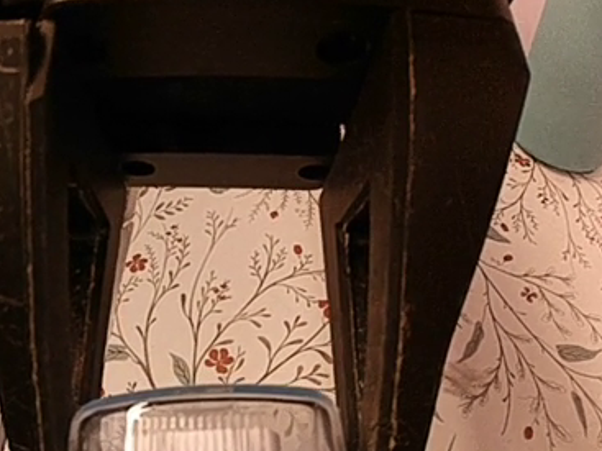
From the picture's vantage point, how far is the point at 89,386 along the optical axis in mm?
97

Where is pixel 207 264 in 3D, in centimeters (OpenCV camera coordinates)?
(-5.9, 2.5, 35.2)

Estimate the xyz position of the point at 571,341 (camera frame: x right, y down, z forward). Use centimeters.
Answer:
(17.5, 6.9, 32.5)

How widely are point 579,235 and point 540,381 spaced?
0.147 m

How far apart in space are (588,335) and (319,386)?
183 mm

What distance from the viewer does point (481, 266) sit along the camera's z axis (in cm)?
36.7

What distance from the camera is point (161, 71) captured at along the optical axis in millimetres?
87

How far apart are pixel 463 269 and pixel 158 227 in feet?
1.052

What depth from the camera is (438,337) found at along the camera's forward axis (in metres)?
0.079

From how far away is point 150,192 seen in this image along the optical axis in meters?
0.402

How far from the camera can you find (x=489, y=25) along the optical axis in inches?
2.99

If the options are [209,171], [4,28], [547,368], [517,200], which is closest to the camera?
[4,28]

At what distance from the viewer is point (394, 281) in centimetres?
7.8

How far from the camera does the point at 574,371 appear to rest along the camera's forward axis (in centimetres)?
31.0

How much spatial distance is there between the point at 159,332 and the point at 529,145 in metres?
0.346

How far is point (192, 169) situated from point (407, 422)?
0.073 metres

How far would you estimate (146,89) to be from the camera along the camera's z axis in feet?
0.354

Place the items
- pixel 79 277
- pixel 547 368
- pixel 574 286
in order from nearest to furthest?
1. pixel 79 277
2. pixel 547 368
3. pixel 574 286

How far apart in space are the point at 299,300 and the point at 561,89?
0.277 m

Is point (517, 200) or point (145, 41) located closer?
point (145, 41)

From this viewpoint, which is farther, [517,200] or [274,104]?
[517,200]

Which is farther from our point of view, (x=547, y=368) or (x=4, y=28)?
(x=547, y=368)

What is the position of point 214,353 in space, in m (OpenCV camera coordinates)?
(-0.048, 0.071, 0.304)
